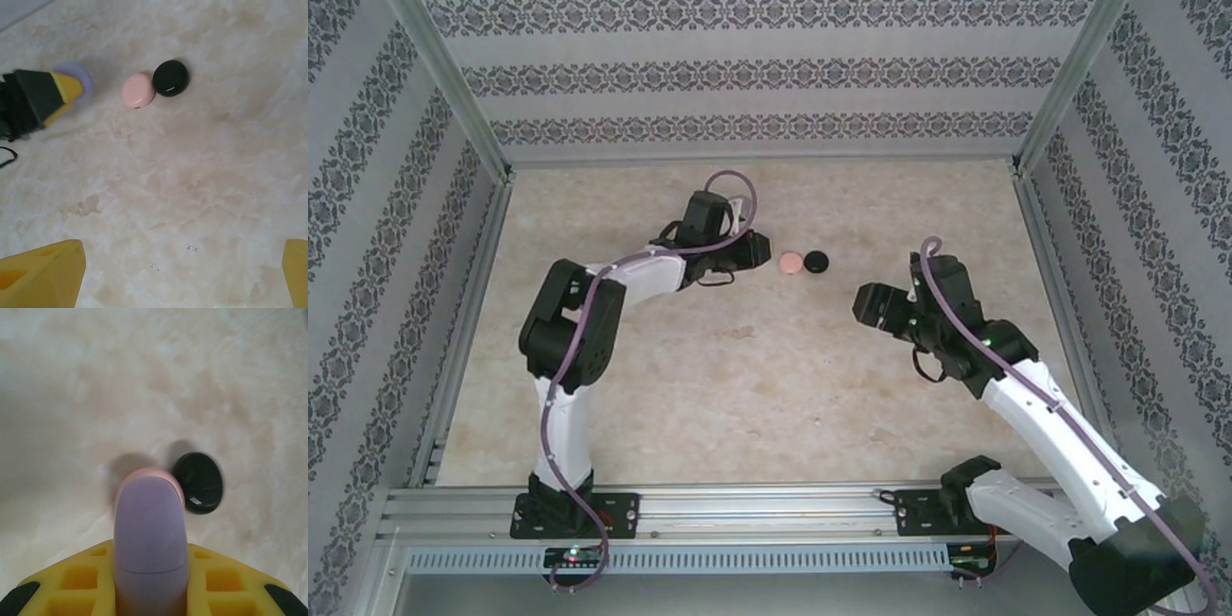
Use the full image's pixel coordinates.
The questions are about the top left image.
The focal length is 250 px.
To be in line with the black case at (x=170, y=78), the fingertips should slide 14 millimeters left.
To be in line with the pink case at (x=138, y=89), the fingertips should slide 58 millimeters left.
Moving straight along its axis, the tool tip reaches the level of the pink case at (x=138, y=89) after 272 millimeters.
